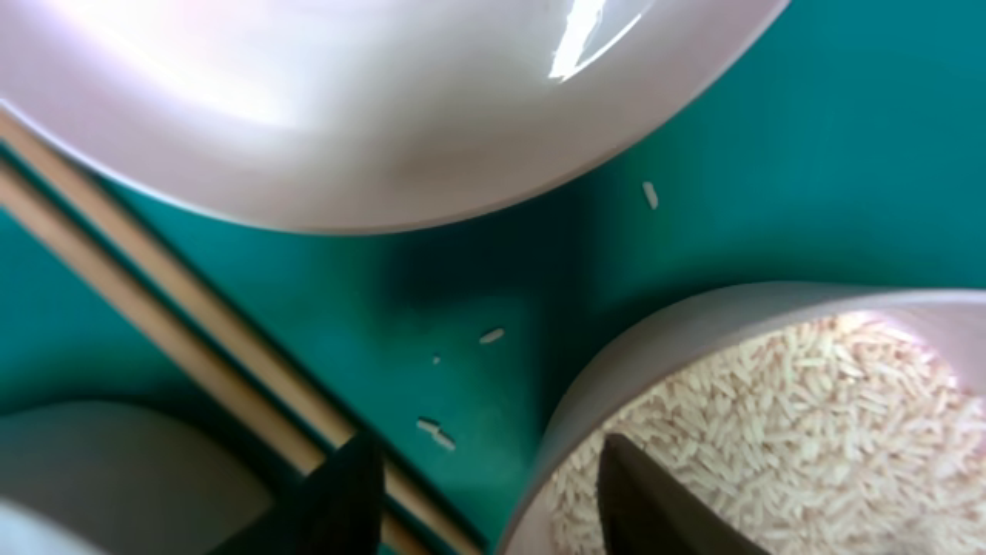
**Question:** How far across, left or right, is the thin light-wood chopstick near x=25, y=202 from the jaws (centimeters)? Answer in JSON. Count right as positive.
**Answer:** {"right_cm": -11.3}

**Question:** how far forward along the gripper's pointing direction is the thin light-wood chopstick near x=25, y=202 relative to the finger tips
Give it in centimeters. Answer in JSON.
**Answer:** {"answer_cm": 4.4}

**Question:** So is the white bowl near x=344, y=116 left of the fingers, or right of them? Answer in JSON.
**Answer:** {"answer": "left"}

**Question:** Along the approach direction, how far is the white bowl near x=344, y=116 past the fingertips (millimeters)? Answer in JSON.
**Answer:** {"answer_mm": 40}

